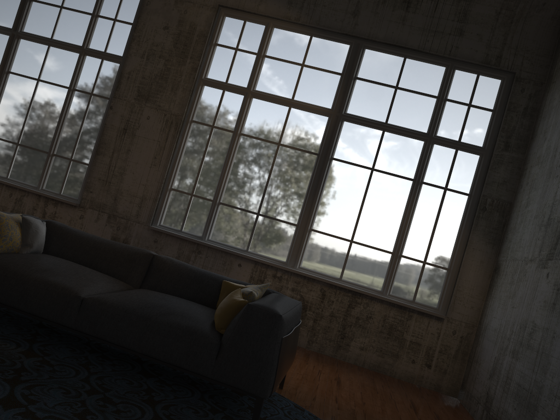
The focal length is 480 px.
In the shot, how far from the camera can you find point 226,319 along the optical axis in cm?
344

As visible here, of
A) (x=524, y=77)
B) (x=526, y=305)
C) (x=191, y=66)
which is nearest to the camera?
(x=526, y=305)

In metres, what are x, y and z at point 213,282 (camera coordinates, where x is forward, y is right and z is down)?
(4.25, -0.59, 0.50)

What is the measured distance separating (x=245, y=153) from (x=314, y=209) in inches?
50.3

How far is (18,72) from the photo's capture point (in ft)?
24.6

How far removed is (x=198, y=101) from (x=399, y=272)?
3758mm

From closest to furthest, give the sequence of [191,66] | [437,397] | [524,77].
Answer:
[437,397], [524,77], [191,66]

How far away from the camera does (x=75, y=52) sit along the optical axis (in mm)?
7395

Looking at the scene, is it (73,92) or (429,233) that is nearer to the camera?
(429,233)

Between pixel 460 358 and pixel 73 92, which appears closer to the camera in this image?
pixel 460 358

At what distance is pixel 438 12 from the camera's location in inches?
261

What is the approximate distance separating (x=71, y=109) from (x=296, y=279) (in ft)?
14.0

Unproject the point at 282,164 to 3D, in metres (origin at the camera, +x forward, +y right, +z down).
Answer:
(6.85, 0.03, -0.86)

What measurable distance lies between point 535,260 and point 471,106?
250cm

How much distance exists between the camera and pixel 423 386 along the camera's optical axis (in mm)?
6318

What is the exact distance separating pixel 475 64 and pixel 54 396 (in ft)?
20.8

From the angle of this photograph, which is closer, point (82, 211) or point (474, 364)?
point (474, 364)

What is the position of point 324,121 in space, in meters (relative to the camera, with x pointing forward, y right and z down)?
(6.82, 0.62, -1.46)

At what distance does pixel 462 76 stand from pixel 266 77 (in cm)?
272

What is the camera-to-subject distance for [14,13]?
7580 mm

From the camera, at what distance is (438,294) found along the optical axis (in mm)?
6445

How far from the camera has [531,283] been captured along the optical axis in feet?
16.2

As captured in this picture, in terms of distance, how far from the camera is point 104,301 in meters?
3.49
